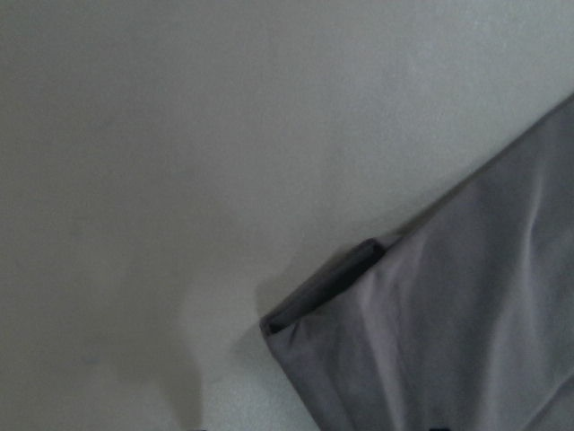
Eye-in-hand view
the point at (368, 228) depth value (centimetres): 17.0
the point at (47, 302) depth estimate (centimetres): 14.7
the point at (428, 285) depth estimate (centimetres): 17.2
